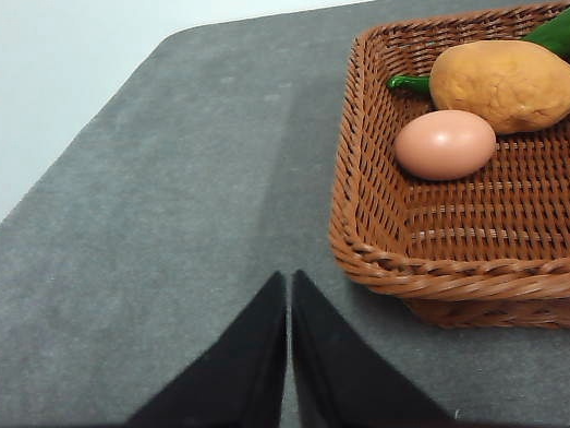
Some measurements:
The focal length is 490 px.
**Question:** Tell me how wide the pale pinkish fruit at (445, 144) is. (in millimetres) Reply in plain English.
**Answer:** It's about 60 millimetres across.

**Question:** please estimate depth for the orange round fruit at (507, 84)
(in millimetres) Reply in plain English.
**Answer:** Approximately 307 millimetres.

